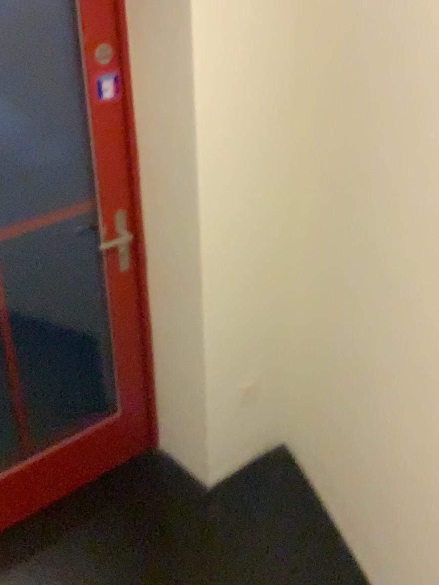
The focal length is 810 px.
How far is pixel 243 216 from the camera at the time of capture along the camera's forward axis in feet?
8.78

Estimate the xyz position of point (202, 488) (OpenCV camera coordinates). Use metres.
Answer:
(-0.06, 0.74, 3.11)

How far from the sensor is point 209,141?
2.42 meters

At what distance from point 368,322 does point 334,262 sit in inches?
10.8

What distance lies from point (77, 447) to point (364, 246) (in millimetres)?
1439

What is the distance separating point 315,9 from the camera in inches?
91.0

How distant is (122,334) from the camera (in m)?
3.01

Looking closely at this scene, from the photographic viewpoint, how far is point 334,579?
2.73 metres

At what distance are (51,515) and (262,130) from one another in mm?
1591

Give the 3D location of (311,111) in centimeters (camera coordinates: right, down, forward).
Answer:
(28, -56, 248)

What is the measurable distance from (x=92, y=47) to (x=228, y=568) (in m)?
1.75

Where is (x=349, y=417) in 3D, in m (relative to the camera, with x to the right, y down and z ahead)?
(0.42, 0.40, 2.61)

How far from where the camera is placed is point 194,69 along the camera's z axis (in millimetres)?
2264

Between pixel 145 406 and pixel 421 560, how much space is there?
50.3 inches

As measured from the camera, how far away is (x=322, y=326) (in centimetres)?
274

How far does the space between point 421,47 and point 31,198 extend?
7.56ft

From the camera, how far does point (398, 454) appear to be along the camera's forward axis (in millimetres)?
2305

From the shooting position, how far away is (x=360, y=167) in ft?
7.22
